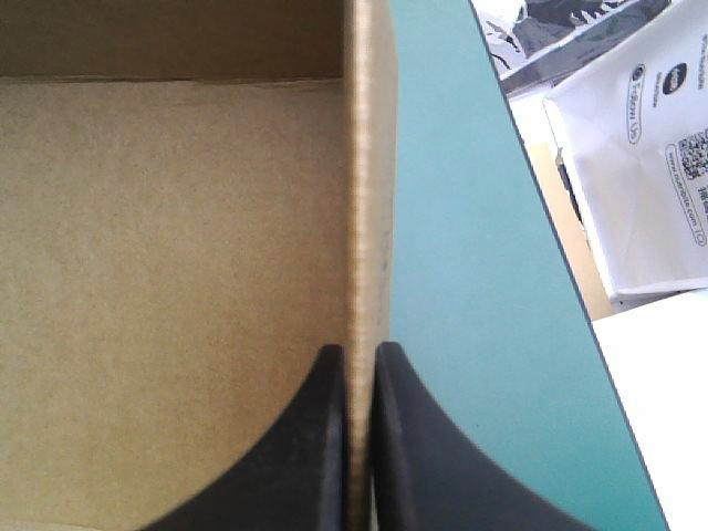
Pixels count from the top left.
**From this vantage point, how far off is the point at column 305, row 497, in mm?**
about 66 mm

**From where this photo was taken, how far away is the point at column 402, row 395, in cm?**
about 9.4 cm

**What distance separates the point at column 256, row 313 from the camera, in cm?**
about 19.5 cm

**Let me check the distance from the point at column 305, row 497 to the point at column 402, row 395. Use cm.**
about 3.2 cm

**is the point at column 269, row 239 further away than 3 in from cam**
yes

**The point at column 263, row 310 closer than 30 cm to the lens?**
yes

